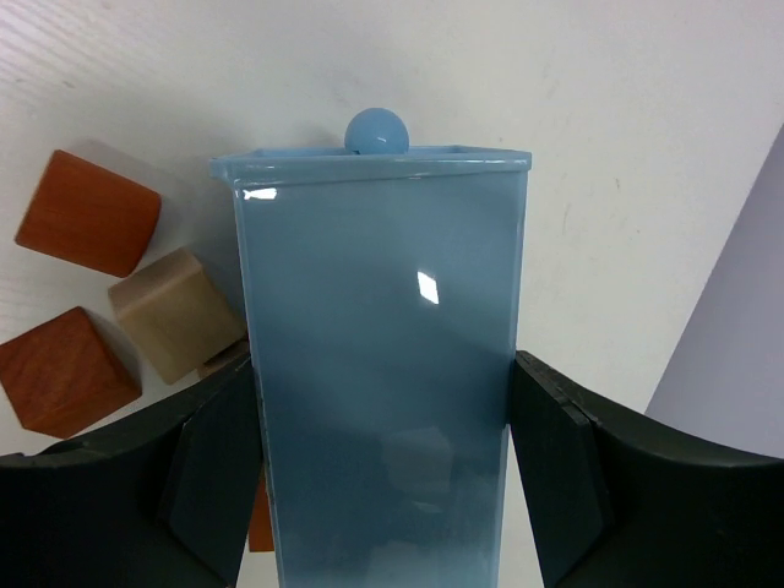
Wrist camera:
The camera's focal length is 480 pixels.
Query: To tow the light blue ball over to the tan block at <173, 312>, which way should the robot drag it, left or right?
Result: left
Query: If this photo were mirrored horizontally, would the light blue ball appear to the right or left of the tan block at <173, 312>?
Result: left
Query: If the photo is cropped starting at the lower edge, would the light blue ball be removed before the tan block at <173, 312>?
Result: no
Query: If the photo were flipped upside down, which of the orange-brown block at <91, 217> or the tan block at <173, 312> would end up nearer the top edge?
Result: the tan block
